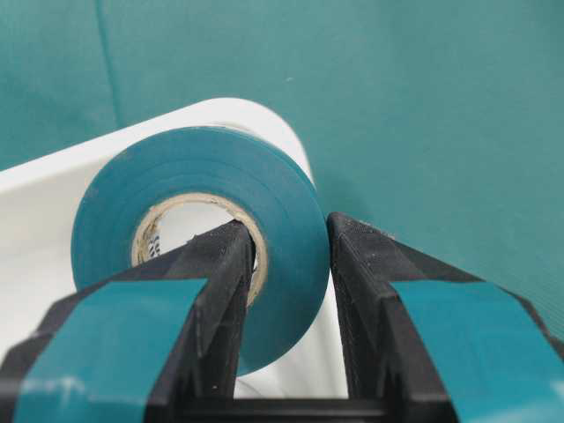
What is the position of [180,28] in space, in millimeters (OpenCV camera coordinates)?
(-42, -82, 257)

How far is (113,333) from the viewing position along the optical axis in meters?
0.082

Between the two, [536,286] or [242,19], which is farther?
[242,19]

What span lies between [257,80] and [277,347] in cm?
13.2

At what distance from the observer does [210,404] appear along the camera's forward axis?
3.11 inches

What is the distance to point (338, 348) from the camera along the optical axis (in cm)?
17.9

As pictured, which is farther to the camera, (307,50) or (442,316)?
(307,50)

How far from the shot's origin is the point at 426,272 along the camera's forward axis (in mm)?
110

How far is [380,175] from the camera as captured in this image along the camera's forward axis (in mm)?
225

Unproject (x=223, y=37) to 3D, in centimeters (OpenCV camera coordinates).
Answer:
(-2.2, -7.6, 25.0)

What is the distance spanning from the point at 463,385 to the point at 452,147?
0.157 metres

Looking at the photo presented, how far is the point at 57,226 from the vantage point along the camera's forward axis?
0.250m

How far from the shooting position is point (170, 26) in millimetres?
258

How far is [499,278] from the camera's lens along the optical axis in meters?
0.209

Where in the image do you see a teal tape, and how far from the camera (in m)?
[264, 189], 0.142 m

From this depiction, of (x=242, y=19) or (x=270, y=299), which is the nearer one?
(x=270, y=299)

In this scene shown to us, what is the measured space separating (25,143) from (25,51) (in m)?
0.047

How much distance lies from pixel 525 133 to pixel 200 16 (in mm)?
148
